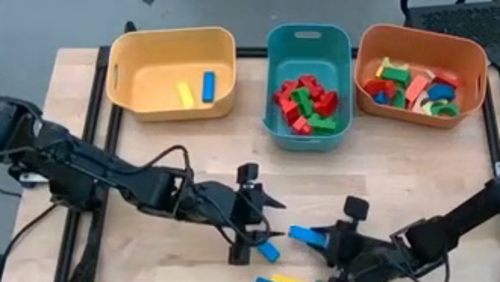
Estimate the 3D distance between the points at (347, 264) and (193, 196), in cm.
30.1
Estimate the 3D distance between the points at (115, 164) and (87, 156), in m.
0.046
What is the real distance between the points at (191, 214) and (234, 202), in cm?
8.3
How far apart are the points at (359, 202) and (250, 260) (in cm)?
22.8
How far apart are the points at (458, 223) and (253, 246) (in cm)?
34.7
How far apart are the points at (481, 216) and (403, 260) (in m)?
0.155
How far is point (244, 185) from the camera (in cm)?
81.2
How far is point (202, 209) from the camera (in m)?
0.735
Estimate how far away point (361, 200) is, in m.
0.905
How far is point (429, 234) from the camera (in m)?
0.793
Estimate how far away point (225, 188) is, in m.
0.761
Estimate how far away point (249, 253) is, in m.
0.833
